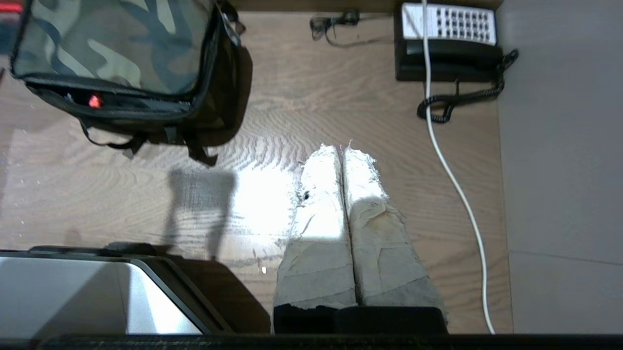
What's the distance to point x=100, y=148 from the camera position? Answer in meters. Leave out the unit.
0.665
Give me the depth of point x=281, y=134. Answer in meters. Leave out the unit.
0.668
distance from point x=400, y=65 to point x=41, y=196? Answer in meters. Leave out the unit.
0.792
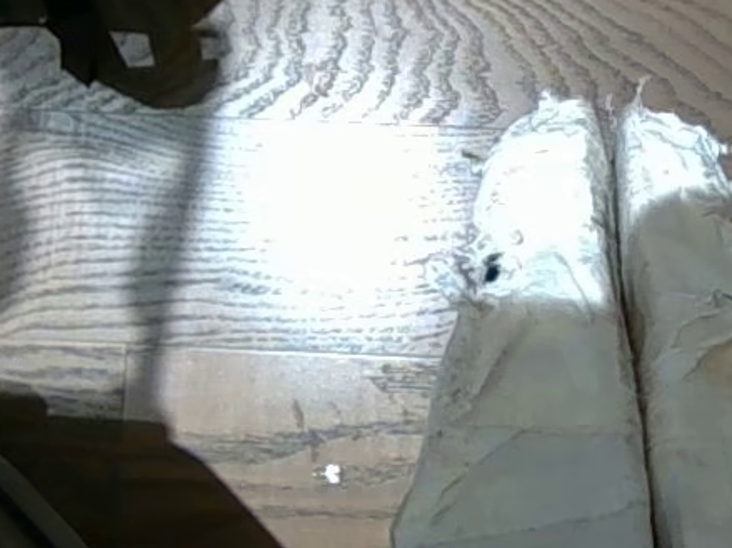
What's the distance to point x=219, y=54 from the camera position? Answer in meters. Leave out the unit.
0.638
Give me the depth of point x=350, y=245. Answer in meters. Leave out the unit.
0.627
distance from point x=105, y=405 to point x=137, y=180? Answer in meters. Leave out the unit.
0.129
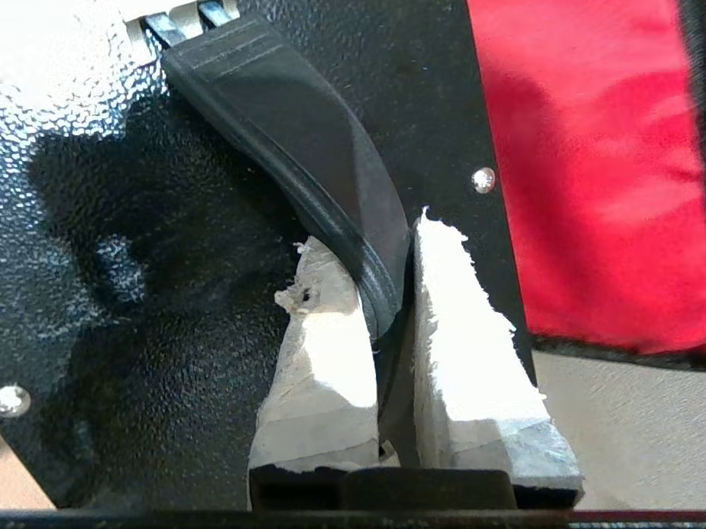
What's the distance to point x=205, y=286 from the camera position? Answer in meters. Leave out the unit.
0.116
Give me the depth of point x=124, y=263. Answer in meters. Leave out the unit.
0.107
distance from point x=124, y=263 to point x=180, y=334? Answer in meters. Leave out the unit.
0.022
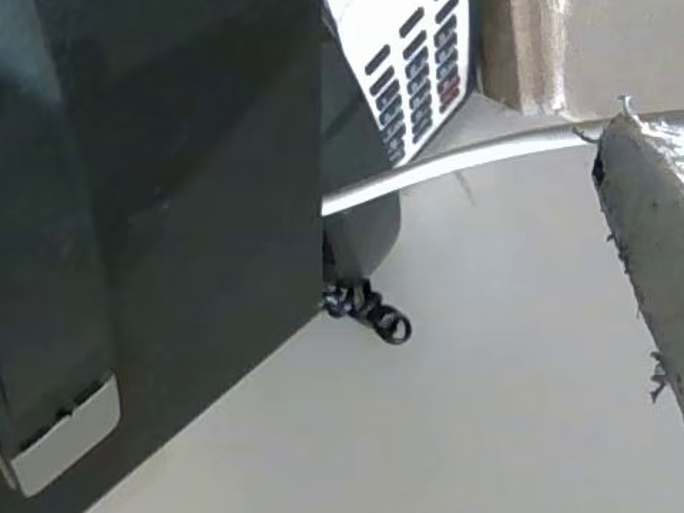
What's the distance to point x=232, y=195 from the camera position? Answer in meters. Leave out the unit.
0.183
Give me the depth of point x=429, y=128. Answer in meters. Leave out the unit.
0.495
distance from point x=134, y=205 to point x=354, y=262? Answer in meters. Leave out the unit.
0.307
